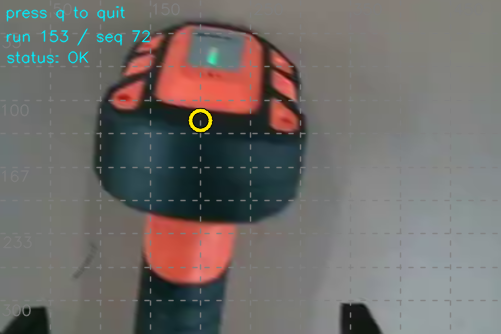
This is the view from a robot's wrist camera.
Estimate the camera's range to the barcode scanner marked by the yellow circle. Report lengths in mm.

Around 144 mm.

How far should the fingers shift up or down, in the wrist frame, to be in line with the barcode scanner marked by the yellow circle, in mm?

Up 60 mm.

